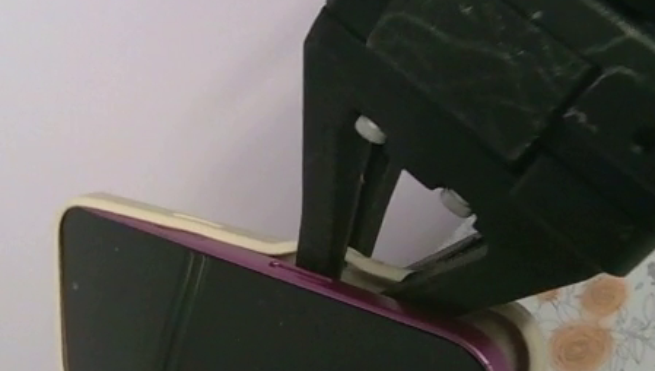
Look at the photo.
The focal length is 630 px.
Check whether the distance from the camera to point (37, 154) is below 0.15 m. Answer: nope
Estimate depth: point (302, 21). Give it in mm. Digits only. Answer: 434
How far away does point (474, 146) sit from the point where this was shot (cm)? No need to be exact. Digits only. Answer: 10
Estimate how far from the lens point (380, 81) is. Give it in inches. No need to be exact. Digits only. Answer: 4
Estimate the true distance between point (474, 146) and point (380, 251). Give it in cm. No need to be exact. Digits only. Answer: 42
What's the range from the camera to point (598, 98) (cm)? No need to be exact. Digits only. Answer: 8
